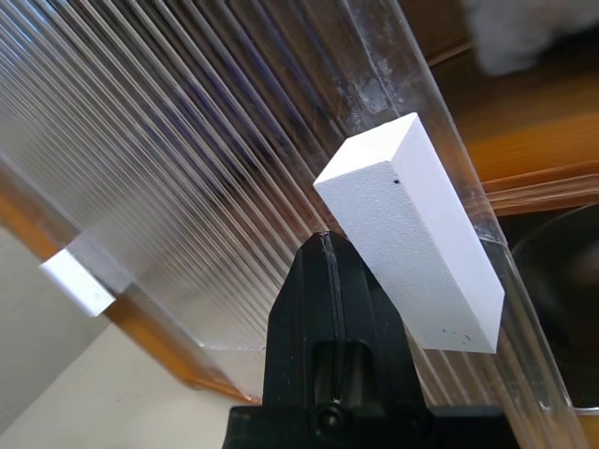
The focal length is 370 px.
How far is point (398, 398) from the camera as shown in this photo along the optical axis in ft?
0.211

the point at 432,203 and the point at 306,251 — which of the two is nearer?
the point at 432,203

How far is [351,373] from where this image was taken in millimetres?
70

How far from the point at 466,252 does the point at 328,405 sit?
4.5 centimetres

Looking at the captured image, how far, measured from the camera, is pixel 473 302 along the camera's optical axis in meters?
0.080

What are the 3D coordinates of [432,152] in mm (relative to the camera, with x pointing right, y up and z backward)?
(30, 15, -78)

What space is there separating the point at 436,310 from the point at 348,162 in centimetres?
3.9

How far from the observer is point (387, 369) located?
66 mm

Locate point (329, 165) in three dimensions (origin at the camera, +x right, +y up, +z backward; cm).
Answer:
(0.8, 1.3, -8.1)

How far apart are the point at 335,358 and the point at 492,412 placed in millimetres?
27

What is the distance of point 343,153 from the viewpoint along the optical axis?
0.268 feet

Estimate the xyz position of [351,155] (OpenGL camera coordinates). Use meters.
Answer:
(0.013, 0.014, -0.078)

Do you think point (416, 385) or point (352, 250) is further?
point (352, 250)

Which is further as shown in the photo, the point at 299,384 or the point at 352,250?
the point at 352,250

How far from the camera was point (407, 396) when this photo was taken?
65mm

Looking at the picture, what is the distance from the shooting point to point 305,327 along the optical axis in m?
0.073

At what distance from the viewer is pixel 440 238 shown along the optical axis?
0.074 meters

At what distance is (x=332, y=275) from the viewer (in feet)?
0.276
